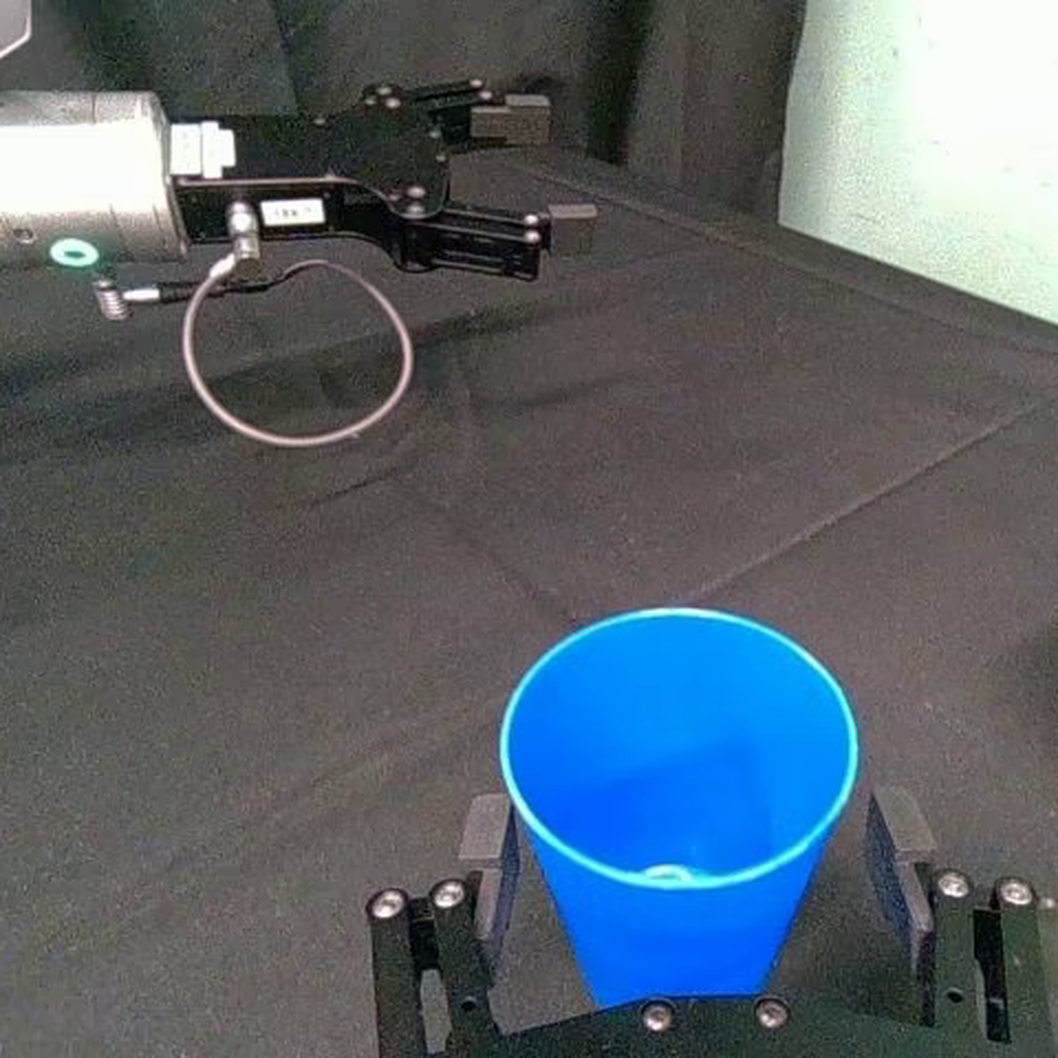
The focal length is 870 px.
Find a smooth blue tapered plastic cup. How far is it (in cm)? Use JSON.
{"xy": [679, 748], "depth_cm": 20.0}
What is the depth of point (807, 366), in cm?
44.6
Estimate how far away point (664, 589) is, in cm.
31.2
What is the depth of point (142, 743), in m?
0.261
